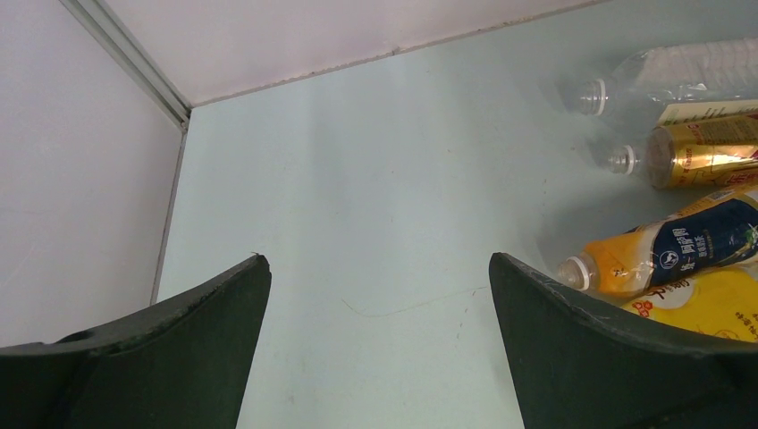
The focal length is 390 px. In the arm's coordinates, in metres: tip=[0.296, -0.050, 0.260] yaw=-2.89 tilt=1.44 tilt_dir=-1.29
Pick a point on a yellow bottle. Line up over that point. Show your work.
Yellow bottle: at (706, 304)
Going straight down, the gripper lands at: (434, 373)
Offset right in the image ≈ 0.222 m
Offset up in the image ≈ 0.036 m
Image right, in the arm's axes = (cos(yaw), sin(yaw)) = (cos(-2.89), sin(-2.89)) = (-0.969, -0.249)
Image up, in the arm's axes = (-sin(yaw), cos(yaw)) = (0.249, -0.969)
Move = offset right * image right + offset up * image up = 0.222 * (-0.969, -0.249) + 0.036 * (0.249, -0.969) = (-0.206, -0.090) m
New position = tip + move = (0.296, -0.050) + (-0.206, -0.090) = (0.090, -0.140) m
Distance to move = sqrt((-0.206)^2 + (-0.090)^2) = 0.225 m
Lined up already (within 0.02 m)? 0.225 >= 0.02, so no
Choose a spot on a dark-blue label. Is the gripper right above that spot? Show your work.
Dark-blue label: at (703, 240)
Going straight down, the gripper lands at: (434, 373)
Offset right in the image ≈ 0.235 m
Offset up in the image ≈ 0.085 m
Image right, in the arm's axes = (cos(yaw), sin(yaw)) = (cos(-2.89), sin(-2.89)) = (-0.969, -0.249)
Image up, in the arm's axes = (-sin(yaw), cos(yaw)) = (0.249, -0.969)
Move = offset right * image right + offset up * image up = 0.235 * (-0.969, -0.249) + 0.085 * (0.249, -0.969) = (-0.207, -0.141) m
New position = tip + move = (0.296, -0.050) + (-0.207, -0.141) = (0.089, -0.191) m
Distance to move = sqrt((-0.207)^2 + (-0.141)^2) = 0.250 m
Lined up (within 0.02 m)? 0.250 >= 0.02, so no
